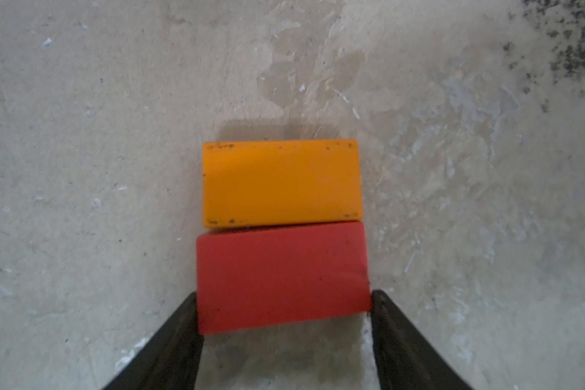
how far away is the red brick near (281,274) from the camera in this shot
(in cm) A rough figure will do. 9cm.
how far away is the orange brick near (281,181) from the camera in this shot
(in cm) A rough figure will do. 9cm.
